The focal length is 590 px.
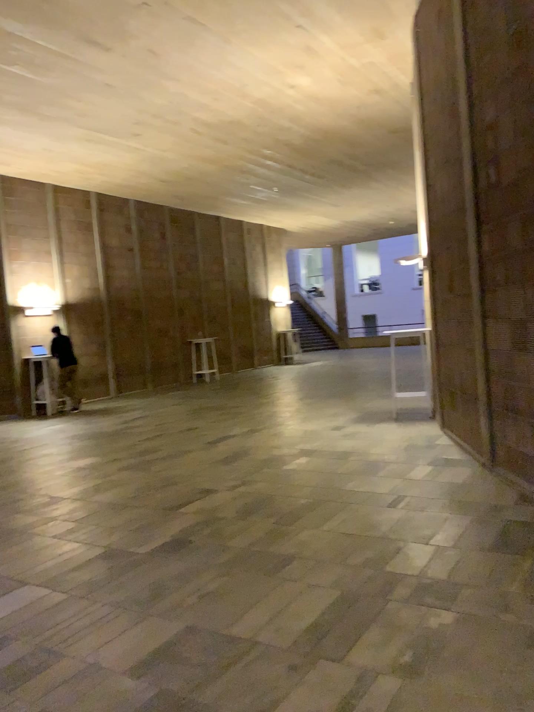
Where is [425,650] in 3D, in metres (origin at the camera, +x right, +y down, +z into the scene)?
(0.67, 1.27, 2.49)

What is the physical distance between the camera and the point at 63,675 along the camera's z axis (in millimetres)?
2533

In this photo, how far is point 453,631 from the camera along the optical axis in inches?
103

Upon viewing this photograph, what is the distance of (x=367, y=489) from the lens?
4816 millimetres

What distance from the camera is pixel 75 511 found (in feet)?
15.8

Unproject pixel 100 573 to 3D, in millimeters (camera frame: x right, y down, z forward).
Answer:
(-1001, 1359, 3584)

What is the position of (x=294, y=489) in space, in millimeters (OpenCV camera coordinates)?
(244, 1187, 4980)

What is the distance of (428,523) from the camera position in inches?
156

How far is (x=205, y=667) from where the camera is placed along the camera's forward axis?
8.24 ft

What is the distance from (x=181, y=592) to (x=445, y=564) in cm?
147

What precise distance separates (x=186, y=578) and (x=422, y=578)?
4.34 feet

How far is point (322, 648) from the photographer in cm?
258

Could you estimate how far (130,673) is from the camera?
2516mm

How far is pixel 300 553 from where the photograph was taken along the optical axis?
3.63 m
